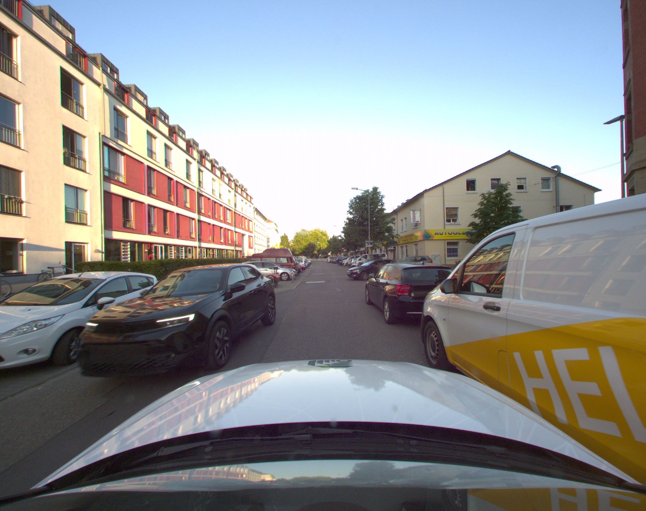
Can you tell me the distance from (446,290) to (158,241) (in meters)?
29.1

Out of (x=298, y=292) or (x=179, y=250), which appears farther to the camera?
(x=179, y=250)

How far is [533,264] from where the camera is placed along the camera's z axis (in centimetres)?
203

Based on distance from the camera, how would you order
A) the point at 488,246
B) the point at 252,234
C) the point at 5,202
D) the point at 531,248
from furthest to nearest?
1. the point at 252,234
2. the point at 5,202
3. the point at 488,246
4. the point at 531,248

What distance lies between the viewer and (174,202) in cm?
2944

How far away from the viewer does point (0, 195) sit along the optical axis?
533 inches

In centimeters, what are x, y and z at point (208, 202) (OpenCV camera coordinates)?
(-1631, -741, 3878)

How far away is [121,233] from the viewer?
21.6m

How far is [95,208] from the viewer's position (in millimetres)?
18949

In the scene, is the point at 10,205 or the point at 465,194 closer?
the point at 10,205

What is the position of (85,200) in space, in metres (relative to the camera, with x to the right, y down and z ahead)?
(-15.95, -3.62, 18.38)

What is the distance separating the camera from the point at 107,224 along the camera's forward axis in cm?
2011

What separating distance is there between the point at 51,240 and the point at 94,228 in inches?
126

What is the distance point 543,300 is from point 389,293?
4.09 m

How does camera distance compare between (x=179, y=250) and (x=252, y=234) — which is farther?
(x=252, y=234)

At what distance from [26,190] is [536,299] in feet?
71.3

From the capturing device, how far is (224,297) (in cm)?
440

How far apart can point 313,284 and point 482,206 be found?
21.6 meters

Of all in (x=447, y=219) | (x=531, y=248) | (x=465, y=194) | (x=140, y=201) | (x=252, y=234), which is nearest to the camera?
(x=531, y=248)

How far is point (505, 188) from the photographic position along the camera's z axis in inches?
900

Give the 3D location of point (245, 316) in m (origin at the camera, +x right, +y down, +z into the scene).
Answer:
(-1.44, 1.12, 5.03)

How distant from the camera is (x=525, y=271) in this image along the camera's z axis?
2.10 m

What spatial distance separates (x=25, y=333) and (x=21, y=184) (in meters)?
16.1
